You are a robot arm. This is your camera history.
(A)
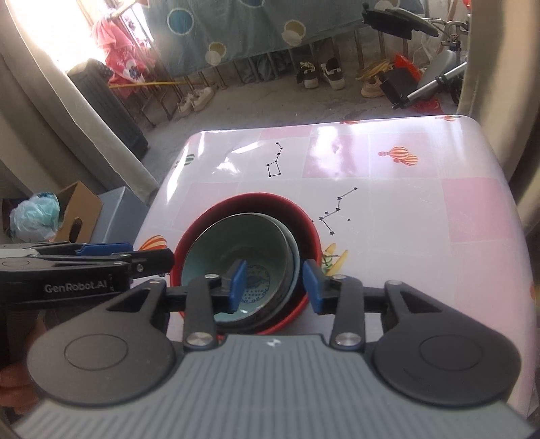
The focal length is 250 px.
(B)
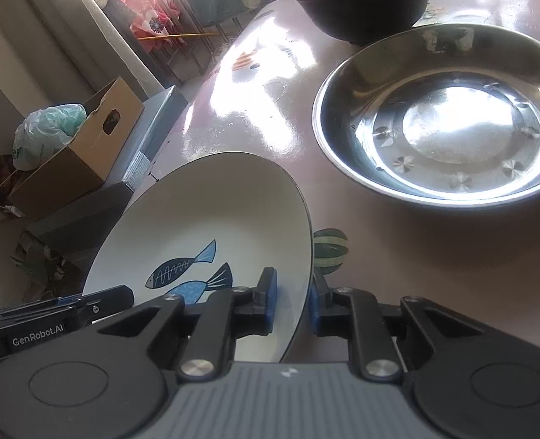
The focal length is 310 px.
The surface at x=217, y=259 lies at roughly 7.5 inches from the camera.
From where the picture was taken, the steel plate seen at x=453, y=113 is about 7.4 inches away.
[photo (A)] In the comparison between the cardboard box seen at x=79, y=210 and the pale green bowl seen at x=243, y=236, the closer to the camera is the pale green bowl.
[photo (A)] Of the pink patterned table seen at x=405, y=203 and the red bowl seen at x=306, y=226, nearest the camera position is the red bowl.
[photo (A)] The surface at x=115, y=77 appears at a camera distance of 63.0 inches.
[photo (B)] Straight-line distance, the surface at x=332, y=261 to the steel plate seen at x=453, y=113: 5.4 inches.
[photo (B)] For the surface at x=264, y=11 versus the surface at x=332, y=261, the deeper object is the surface at x=264, y=11.
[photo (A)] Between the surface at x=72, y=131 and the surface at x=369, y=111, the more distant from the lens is the surface at x=369, y=111.
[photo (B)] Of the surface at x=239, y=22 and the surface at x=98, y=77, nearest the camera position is the surface at x=98, y=77.
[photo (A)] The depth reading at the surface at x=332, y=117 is 48.7 inches.
